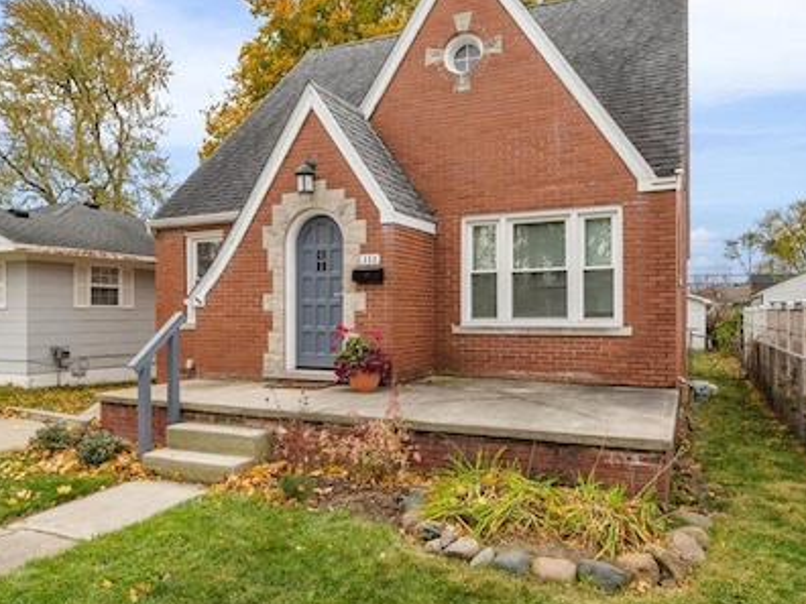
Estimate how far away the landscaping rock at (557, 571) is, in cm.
407.8
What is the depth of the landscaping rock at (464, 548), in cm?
438.7
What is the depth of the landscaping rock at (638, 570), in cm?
414.6
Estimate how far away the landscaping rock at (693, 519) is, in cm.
502.7
